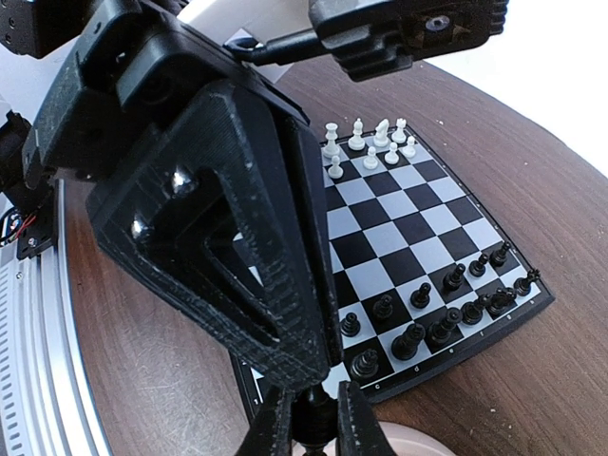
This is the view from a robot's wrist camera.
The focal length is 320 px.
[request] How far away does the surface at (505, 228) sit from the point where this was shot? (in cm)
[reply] 30.4 centimeters from the camera.
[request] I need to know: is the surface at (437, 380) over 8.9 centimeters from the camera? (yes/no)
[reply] yes
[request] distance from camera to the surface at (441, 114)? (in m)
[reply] 0.446 meters from the camera.
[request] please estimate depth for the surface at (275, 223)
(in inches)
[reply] 2.9 inches or so.
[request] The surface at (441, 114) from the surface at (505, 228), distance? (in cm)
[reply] Somewhere around 22.4 centimeters.
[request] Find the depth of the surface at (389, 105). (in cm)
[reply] The surface at (389, 105) sits about 46.0 centimeters away.
